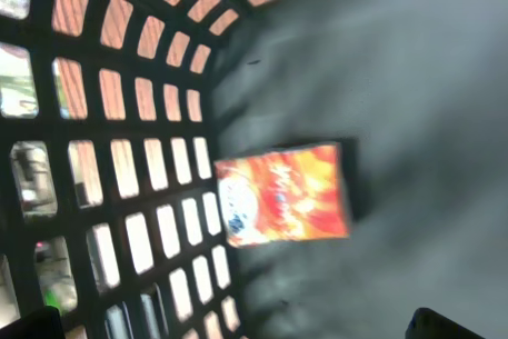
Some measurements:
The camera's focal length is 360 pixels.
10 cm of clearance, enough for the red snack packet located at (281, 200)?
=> Yes
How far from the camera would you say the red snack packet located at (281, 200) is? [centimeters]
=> 20.7 cm or so.
